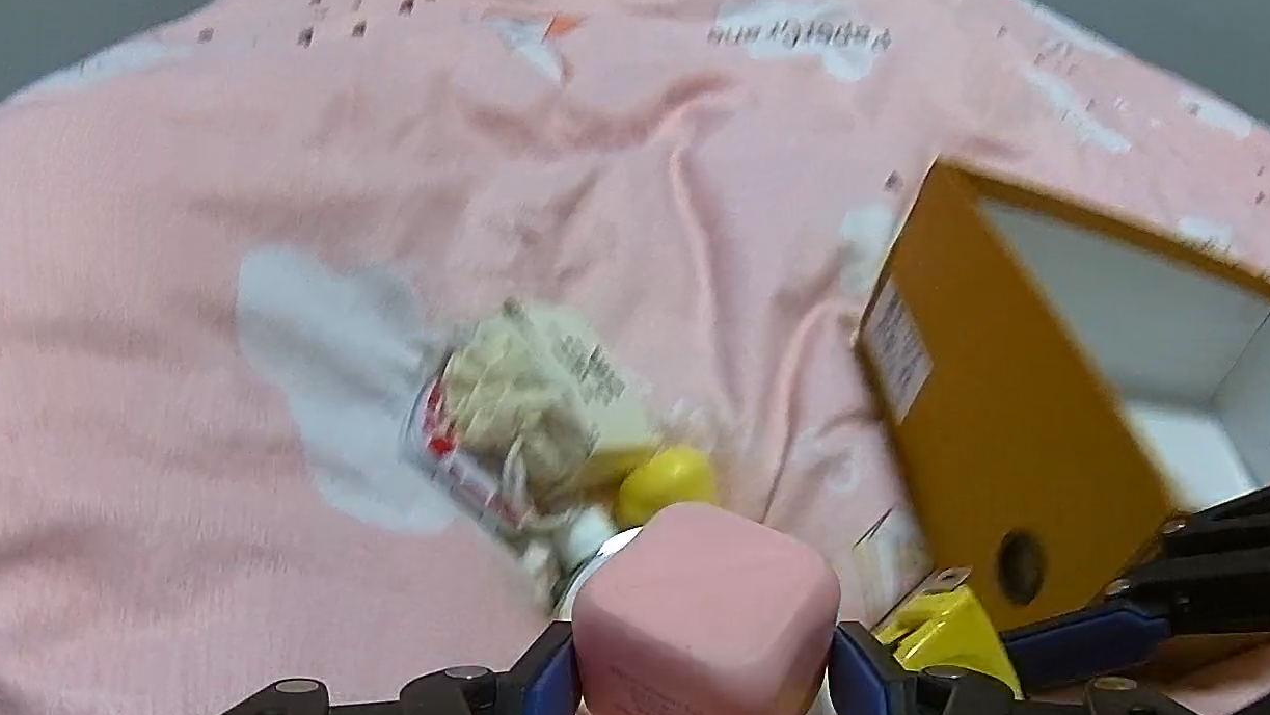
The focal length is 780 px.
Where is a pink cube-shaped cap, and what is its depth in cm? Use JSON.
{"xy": [703, 624], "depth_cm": 12.6}
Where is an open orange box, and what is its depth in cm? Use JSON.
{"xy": [1021, 406], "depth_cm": 26.9}
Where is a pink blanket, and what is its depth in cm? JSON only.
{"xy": [189, 342], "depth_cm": 16.8}
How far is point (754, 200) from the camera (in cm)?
41.7
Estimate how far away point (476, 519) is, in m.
0.249
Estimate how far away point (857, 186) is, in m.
0.444
